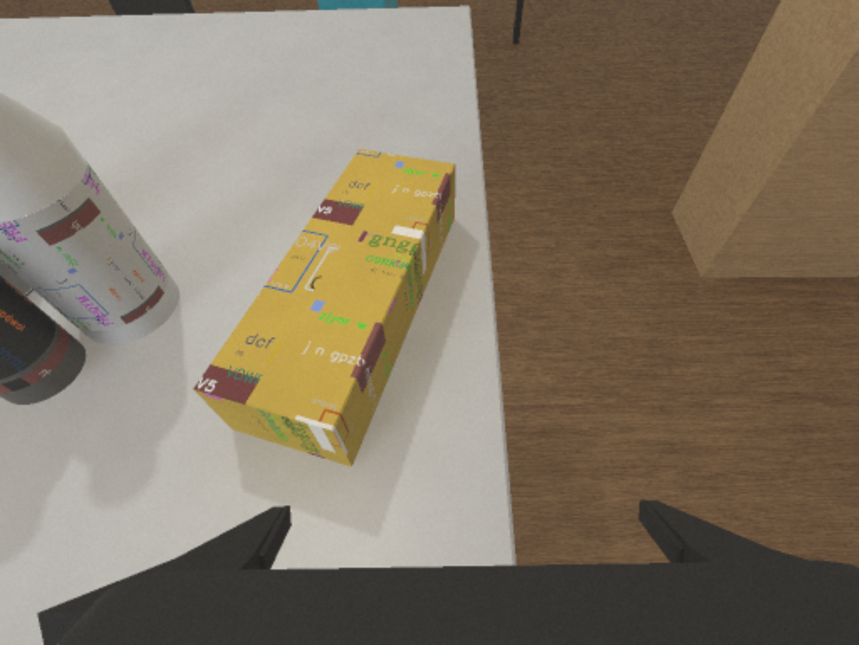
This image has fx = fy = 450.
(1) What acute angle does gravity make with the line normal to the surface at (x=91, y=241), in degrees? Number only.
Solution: 90
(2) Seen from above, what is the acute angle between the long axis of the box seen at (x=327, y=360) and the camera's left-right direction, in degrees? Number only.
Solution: 73
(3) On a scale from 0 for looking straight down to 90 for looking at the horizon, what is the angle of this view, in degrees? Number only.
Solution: 36
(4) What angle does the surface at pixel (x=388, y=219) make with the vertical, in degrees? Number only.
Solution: 90
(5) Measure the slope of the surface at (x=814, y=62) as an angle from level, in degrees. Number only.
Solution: 90
